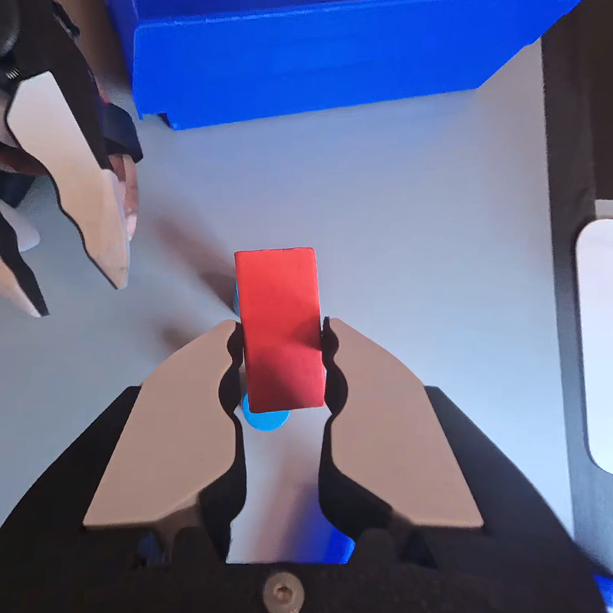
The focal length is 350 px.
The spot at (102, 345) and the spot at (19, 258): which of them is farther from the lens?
The spot at (102, 345), by depth.

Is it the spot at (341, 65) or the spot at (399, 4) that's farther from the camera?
I think the spot at (341, 65).

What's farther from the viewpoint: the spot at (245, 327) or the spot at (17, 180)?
The spot at (17, 180), it's more distant.

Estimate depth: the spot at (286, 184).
Roughly 29.4 cm.

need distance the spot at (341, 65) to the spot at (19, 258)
I'd say 22.8 cm.

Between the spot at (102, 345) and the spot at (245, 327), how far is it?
It's about 17.3 cm.

